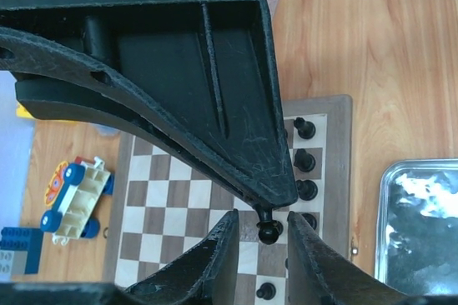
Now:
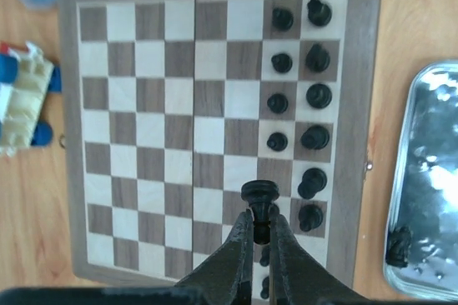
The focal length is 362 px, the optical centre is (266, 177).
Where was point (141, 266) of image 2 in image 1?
out of view
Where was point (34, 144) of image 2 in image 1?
[83, 236]
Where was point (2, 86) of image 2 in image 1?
[70, 187]
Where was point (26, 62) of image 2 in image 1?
[91, 170]
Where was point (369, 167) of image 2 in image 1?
[354, 251]
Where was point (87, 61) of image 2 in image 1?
[134, 169]
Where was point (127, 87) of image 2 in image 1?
[161, 188]
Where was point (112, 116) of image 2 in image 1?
[147, 210]
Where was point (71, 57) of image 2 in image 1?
[124, 167]
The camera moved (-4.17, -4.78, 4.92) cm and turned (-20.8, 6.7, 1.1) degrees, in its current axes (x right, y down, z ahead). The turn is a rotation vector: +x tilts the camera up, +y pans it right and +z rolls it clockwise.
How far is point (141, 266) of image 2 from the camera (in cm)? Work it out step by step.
Match in image 1: out of view, so can't triangulate
Estimated depth ≈ 35.1 cm
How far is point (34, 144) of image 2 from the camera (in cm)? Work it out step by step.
Match in image 1: (83, 236)
Lens distortion: small
With the camera's turn undone = (83, 236) rotated by (20.8, -6.7, -1.1) degrees = (25, 107)
Parallax in y = 107 − 144 = -37 px
Pixels from centre = 107 − 177 = -70 px
Depth = (focal length × move down − pixels from centre × move ahead) ÷ parallax = (362 × (-4.78) − (-70) × 4.92) ÷ (-37) = (-1730.36 − (-344.4)) ÷ (-37) = -1385.96 ÷ (-37) = 37.5 cm
